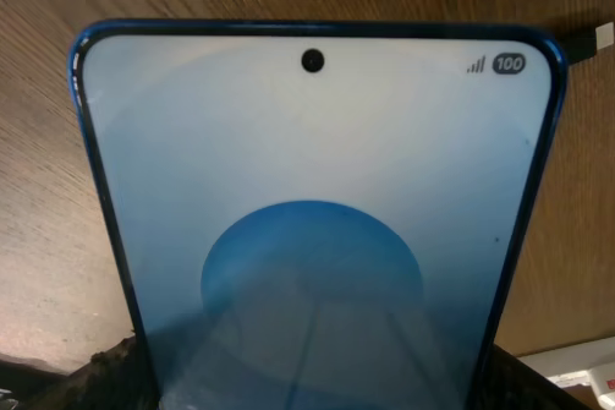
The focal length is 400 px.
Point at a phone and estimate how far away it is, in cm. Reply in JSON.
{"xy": [318, 152], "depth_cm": 6.4}
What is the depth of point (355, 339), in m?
0.082
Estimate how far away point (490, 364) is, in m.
0.085
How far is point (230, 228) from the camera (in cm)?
7.1
